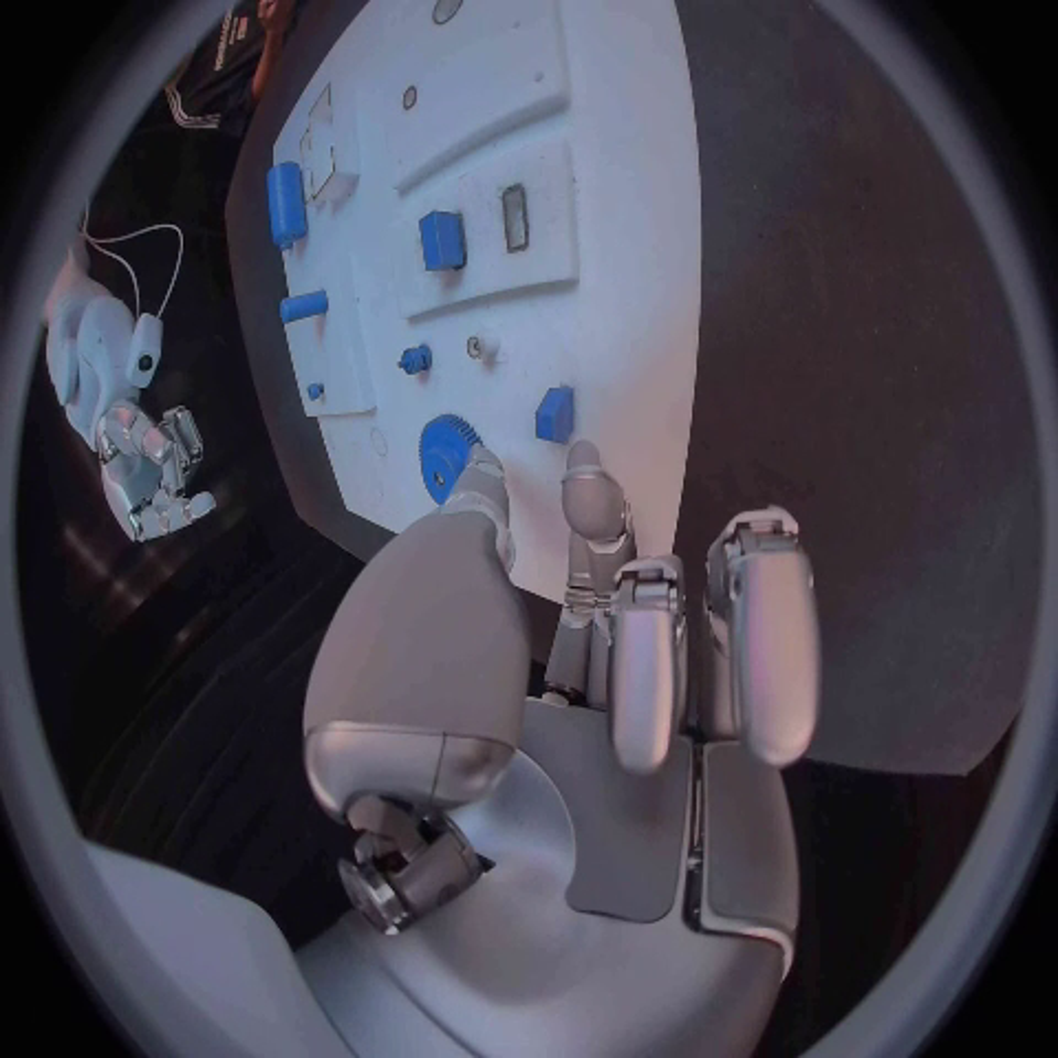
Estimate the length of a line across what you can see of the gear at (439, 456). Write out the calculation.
Real size ≈ 4.7 cm
Opposite edges: (424, 482), (461, 420)
Size in pixels = √((461 - 424)² + (482 - 420)²) = 72 px
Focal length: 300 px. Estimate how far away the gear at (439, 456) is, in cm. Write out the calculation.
Distance = focal length · real size / size in pixels = 300 · 4.7 / 72 = 19.6 cm
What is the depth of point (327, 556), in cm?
85.9
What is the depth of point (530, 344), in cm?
14.4
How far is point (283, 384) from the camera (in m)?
0.33
